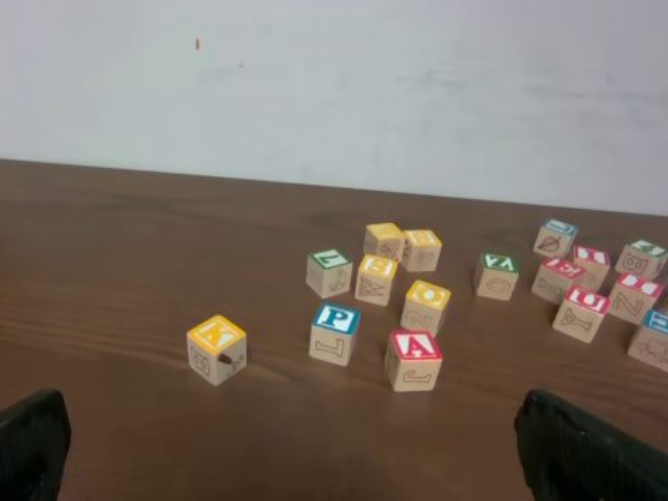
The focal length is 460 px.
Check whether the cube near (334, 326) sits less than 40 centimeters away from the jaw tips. Yes.
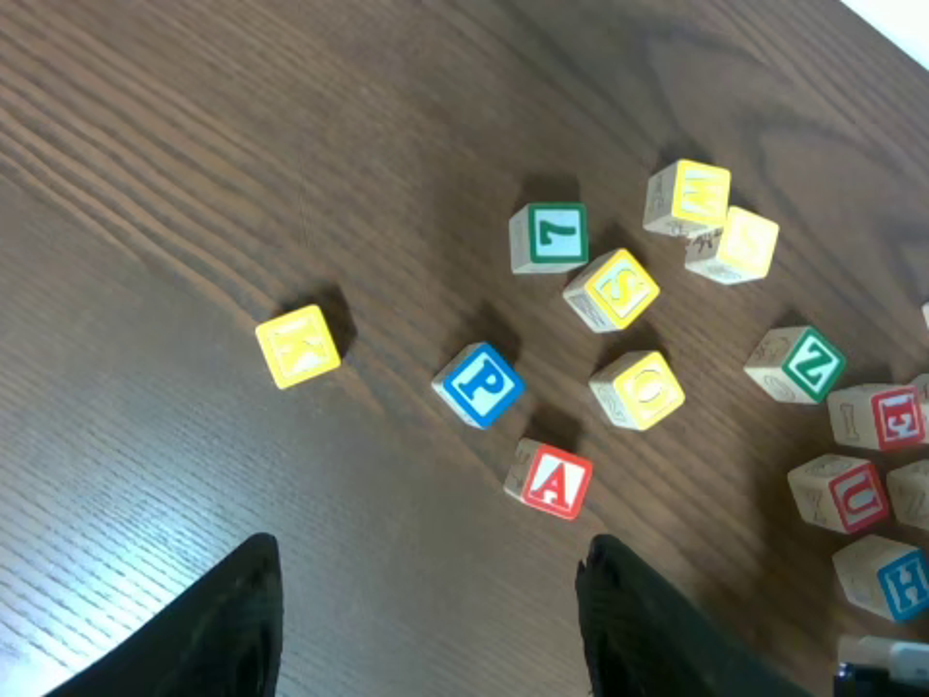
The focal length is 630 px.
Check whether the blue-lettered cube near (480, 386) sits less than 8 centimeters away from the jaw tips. No.
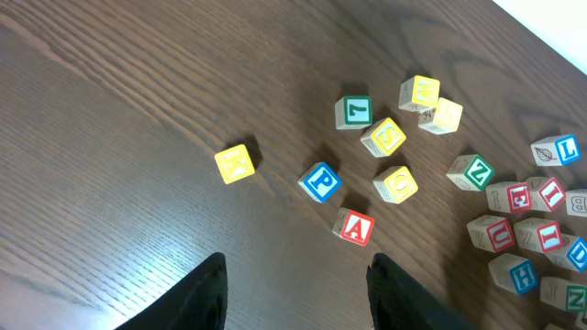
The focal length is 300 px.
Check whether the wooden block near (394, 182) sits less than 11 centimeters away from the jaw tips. No.
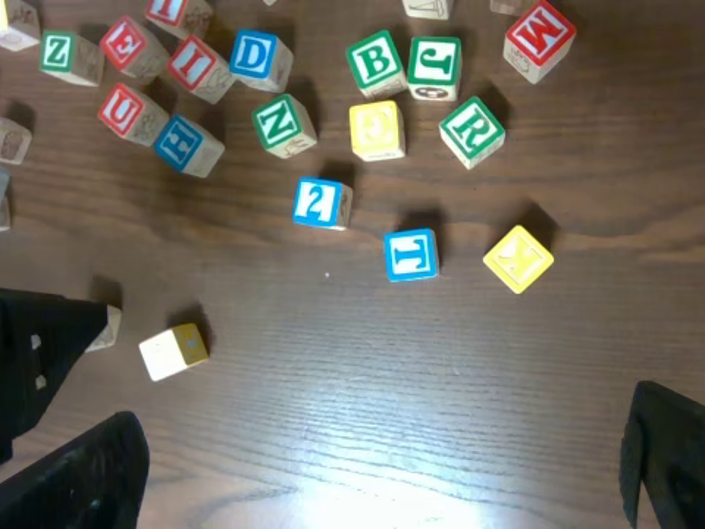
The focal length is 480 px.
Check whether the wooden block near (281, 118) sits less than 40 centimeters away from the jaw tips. Yes.
